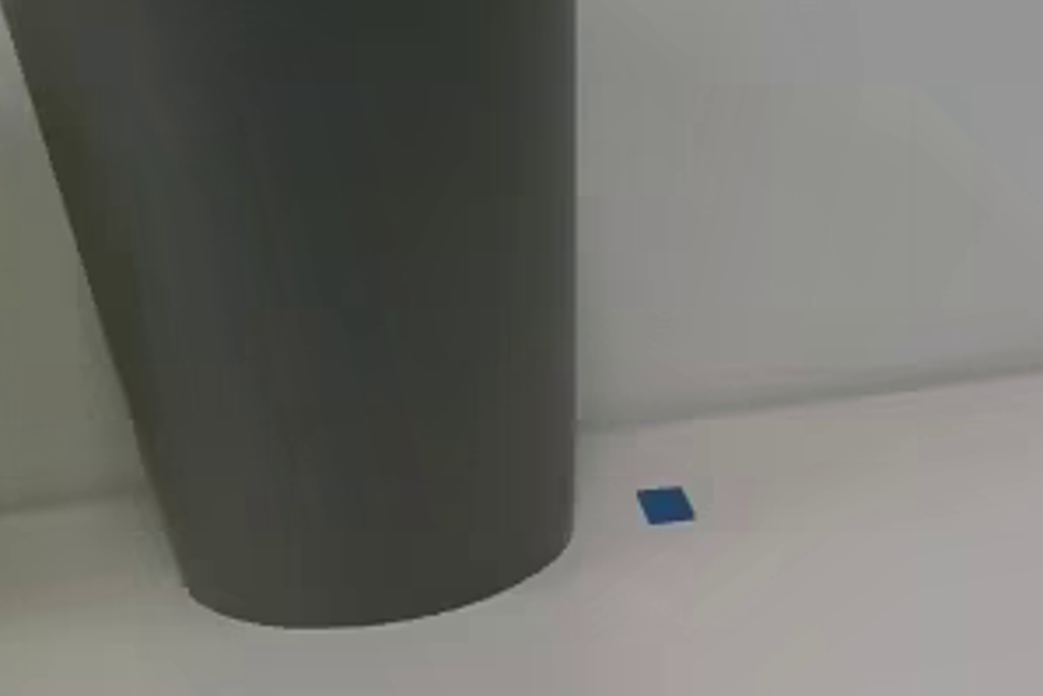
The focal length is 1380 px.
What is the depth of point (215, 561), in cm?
49.5
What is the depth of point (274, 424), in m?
0.449
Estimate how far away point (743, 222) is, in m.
0.622
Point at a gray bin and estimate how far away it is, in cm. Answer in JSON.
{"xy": [327, 239], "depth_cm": 41.9}
